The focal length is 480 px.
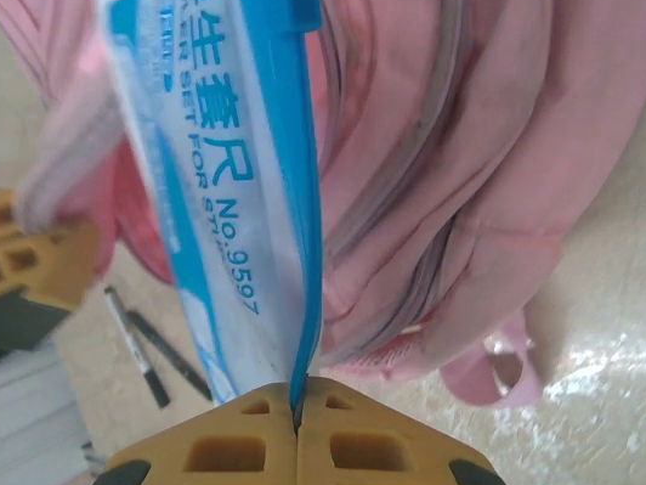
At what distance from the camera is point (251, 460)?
0.072 m

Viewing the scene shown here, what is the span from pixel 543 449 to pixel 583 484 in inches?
0.80

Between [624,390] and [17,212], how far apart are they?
0.253m

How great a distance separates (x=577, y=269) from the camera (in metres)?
0.201

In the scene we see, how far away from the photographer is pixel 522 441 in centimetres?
24.0

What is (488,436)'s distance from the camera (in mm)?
252

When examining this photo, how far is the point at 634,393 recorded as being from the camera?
0.659 ft

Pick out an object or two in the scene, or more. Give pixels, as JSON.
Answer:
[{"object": "student bag", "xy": [446, 162]}, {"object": "packet", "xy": [239, 186]}]

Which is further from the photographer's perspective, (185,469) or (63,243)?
(63,243)

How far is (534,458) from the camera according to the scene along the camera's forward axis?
238mm

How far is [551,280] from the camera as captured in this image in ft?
0.686

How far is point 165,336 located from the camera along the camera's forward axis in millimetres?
461

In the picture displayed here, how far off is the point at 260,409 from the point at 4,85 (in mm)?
664

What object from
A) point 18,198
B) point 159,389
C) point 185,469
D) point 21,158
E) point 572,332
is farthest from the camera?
point 21,158

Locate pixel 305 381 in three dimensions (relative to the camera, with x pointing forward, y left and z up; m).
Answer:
(0.086, 0.003, -0.025)

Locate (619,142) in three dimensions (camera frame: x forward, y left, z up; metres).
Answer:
(0.173, -0.105, 0.035)

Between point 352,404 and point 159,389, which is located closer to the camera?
point 352,404

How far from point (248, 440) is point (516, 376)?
0.625ft
